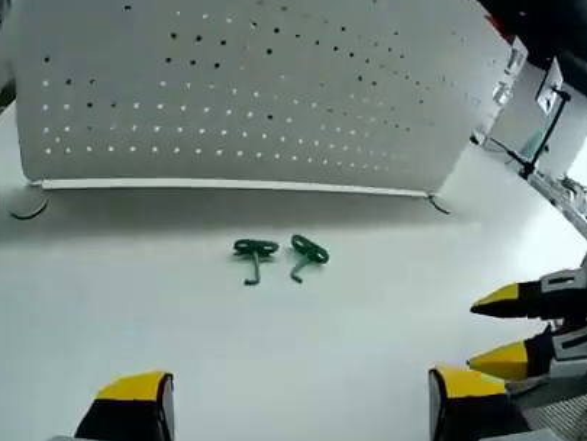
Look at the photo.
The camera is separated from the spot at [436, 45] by 358 millimetres.
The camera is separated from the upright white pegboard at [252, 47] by 282 millimetres.
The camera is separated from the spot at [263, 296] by 269 millimetres.
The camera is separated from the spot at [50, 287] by 192 millimetres.
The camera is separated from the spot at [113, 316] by 200 millimetres.
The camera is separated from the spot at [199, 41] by 255 millimetres.
